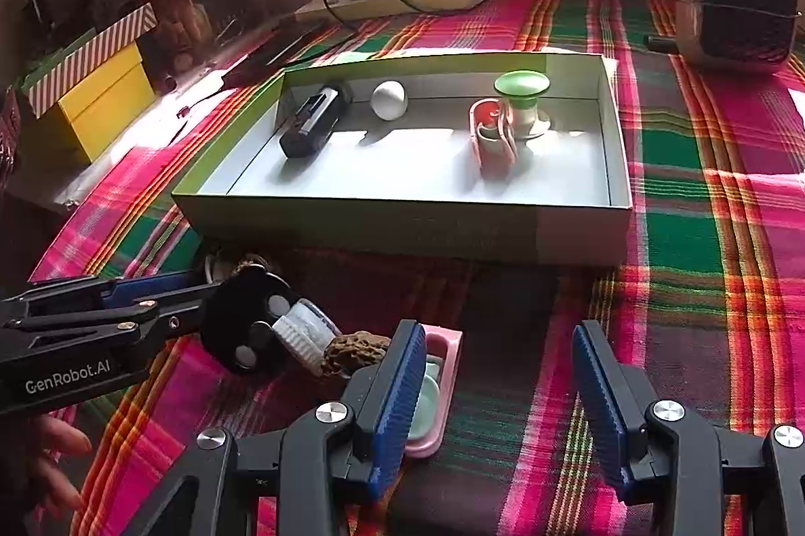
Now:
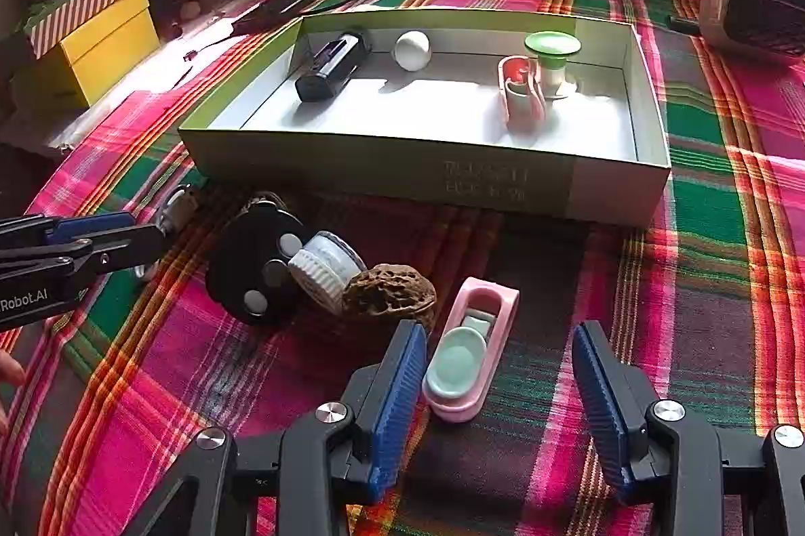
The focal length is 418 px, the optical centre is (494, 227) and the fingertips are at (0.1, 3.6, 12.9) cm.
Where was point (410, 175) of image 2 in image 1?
[384, 233]
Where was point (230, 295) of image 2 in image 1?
[223, 350]
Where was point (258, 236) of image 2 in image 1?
[247, 297]
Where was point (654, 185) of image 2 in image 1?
[620, 225]
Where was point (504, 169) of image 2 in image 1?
[474, 221]
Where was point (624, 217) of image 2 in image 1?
[594, 257]
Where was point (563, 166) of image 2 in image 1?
[529, 215]
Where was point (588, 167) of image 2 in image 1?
[552, 214]
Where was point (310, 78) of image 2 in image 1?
[293, 136]
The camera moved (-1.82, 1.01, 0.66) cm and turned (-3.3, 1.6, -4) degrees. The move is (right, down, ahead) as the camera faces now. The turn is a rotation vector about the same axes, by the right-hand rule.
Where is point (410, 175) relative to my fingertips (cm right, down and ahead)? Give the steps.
In image 1: (384, 233)
Lens distortion: small
With the camera's turn undone = (384, 233) rotated by (3.3, -1.6, 4) degrees = (372, 201)
Parallax in x = 372 − 410 = -38 px
Pixels from centre = 372 − 494 = -122 px
Depth = (focal length × move right − pixels from centre × move ahead) / parallax = (418 × (-1.82) − (-122) × 0.66) / (-38) = (-760.76 − (-80.52)) / (-38) = -680.24 / (-38) = 17.9 cm
Right of the camera = (x − centre x) × depth / focal length = (410 − 494) × 17.9 / 418 = -3.6 cm
Down from the camera = (y − centre y) × depth / focal length = (175 − 227) × 17.9 / 418 = -2.2 cm
Offset = (right, down, depth) − fingertips = (-3.6, -2.2, 17.9) − (0.1, 3.6, 12.9) = (-3.7, -5.8, 5.0) cm
Between the fingers? no
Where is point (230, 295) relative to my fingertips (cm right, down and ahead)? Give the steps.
In image 1: (223, 350)
Lens distortion: too large to triangulate
Estimated depth ≈ 13.3 cm
Right of the camera ≈ -9.9 cm
Down from the camera ≈ 2.6 cm
Offset = (right, down, depth) − fingertips = (-9.9, 2.6, 13.3) − (0.1, 3.6, 12.9) = (-10.0, -1.0, 0.4) cm
Between the fingers? no
